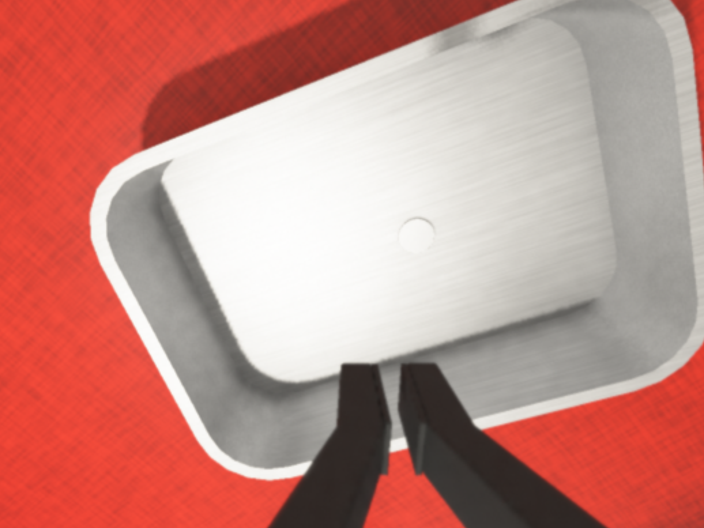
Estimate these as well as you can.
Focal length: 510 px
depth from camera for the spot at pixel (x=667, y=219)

Estimated at 243 mm.

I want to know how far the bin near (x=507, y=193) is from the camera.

Depth: 294 mm.

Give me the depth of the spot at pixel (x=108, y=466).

It's 359 mm away.

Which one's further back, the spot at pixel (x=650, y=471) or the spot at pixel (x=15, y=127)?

The spot at pixel (x=650, y=471) lies farther out.

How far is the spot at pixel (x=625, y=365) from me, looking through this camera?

I'd estimate 262 mm.

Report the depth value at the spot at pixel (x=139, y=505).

About 372 mm from the camera.

